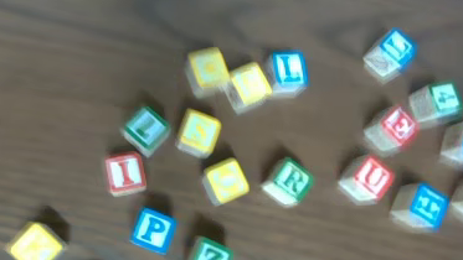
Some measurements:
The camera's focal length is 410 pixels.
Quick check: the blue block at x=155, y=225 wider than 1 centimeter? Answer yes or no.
Yes
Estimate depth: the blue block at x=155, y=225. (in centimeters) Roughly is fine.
33 centimeters
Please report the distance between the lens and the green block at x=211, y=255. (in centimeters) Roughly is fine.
33 centimeters
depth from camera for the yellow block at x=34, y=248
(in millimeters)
319 millimeters
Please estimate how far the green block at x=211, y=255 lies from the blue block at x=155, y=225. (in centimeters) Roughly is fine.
5 centimeters
